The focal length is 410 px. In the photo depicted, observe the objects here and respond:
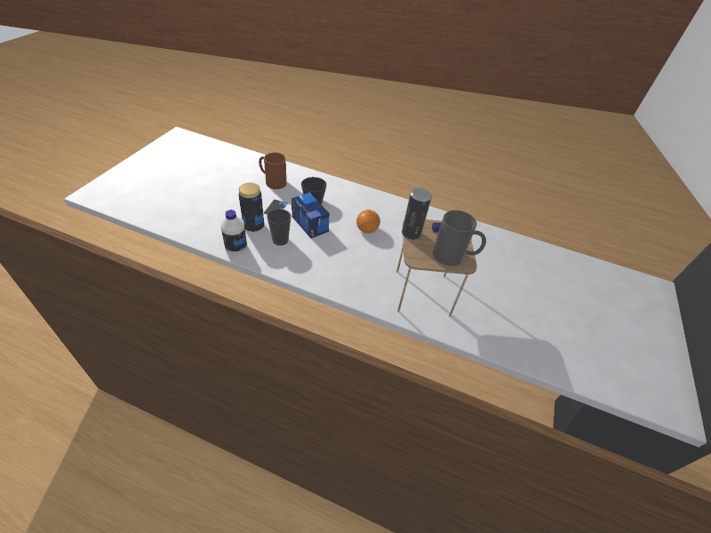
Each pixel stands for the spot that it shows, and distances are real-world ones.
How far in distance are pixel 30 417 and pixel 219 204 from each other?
4.234ft

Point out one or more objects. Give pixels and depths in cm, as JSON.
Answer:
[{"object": "cup", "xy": [315, 186], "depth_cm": 147.7}, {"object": "box", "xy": [310, 215], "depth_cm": 130.5}, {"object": "jar", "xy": [251, 206], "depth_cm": 126.6}, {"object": "mug", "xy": [274, 171], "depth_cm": 145.6}]

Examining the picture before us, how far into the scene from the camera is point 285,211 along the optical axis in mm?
1283

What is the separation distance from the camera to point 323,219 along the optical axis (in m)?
1.325

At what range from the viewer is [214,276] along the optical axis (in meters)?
2.366

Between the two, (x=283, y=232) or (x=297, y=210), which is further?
(x=297, y=210)

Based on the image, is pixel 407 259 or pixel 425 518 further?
pixel 425 518

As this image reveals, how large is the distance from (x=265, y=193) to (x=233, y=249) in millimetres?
326

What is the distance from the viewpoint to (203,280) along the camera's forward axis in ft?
7.680

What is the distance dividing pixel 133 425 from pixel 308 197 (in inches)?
50.10

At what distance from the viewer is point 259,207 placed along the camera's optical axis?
1285 mm

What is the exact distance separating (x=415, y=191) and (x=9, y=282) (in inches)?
92.89

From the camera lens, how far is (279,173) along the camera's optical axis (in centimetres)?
147.0

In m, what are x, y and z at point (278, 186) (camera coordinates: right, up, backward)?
(-0.282, 0.295, -1.506)

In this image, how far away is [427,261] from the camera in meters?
1.032

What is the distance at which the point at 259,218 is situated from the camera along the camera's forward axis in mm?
1316

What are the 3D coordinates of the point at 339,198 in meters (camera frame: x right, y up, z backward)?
(-0.057, 0.250, -1.510)
